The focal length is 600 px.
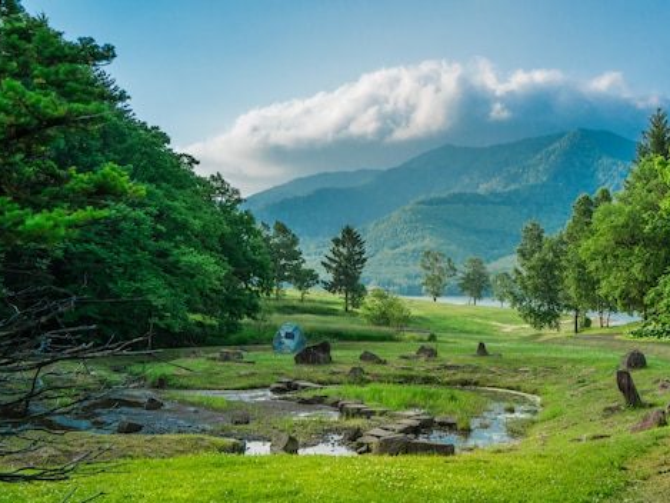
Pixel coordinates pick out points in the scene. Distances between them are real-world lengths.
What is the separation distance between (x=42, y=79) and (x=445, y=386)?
36.2m

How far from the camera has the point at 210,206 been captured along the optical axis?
217 feet

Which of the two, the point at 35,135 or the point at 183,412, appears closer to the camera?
the point at 35,135

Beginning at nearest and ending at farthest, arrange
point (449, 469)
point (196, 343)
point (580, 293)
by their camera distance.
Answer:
point (449, 469) → point (196, 343) → point (580, 293)

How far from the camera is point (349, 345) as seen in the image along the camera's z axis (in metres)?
63.9

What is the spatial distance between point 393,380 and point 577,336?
122 feet

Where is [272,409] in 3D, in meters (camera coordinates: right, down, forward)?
(-3.20, 8.05, 30.76)

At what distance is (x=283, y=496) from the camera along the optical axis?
13662 millimetres

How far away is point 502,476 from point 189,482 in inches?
311

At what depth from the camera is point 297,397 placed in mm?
33977

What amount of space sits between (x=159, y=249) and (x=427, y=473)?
3748 cm

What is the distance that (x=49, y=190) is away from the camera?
24.3ft

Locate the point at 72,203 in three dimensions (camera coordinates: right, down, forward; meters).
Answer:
(-3.31, -0.60, 7.68)

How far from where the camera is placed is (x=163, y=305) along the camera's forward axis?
1820 inches

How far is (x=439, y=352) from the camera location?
56.5 meters

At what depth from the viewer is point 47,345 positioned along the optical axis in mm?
7542

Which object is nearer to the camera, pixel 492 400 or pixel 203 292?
pixel 492 400

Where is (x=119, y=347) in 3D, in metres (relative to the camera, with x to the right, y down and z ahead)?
(-2.83, 1.27, 7.98)

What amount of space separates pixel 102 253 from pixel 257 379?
14659mm

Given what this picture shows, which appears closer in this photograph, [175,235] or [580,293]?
[175,235]

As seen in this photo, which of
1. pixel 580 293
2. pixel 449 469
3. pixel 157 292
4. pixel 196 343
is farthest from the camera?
pixel 580 293

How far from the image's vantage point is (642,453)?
56.3 ft

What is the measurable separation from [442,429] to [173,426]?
1178cm
